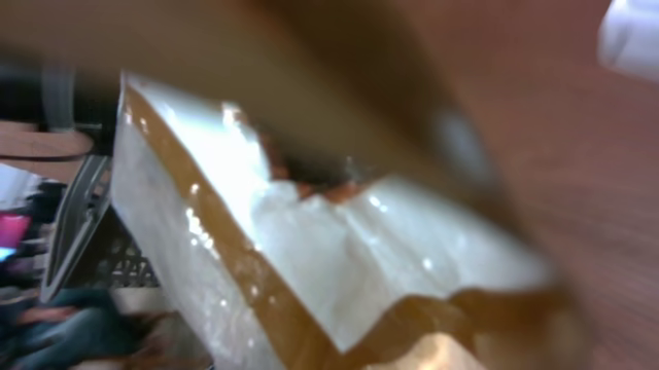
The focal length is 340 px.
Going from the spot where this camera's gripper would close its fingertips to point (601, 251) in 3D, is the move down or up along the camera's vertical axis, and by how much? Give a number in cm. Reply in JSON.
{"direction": "down", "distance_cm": 2.5}

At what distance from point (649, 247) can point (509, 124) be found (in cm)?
17.6

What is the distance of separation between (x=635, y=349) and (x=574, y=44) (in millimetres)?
310

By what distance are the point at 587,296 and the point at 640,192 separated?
102 mm

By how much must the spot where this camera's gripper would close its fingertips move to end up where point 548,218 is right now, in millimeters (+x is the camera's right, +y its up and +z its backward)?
(218, 1, -231)

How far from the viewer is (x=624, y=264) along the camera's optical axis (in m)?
0.277

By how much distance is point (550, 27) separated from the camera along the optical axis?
1.305 ft

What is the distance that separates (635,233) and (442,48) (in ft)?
1.121

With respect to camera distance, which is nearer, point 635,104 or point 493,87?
point 635,104

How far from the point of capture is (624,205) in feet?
0.956

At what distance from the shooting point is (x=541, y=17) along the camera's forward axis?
0.411 metres

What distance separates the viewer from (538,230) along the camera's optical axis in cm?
32.8

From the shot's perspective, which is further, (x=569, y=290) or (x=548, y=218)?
(x=548, y=218)

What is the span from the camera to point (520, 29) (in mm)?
424

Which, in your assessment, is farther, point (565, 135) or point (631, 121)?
point (565, 135)

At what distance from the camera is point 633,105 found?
31.4cm

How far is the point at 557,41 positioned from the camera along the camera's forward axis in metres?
0.386

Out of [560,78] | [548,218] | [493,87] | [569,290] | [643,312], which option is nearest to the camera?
[643,312]

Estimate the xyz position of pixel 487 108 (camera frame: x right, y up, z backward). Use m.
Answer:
(0.201, 0.094, -0.414)

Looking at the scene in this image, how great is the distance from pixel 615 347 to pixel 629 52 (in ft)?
0.853

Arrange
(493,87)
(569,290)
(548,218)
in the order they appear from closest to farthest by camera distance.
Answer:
(569,290), (548,218), (493,87)

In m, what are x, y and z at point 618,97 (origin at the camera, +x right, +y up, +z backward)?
(0.286, 0.085, -0.325)

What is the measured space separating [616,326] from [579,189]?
0.121 metres

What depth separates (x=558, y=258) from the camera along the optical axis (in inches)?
12.15

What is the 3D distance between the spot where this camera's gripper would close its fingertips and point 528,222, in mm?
317

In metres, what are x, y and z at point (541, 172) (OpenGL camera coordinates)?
(0.224, 0.012, -0.346)

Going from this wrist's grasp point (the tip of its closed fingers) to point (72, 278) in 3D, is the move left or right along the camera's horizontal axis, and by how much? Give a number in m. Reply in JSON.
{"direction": "left", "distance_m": 0.347}
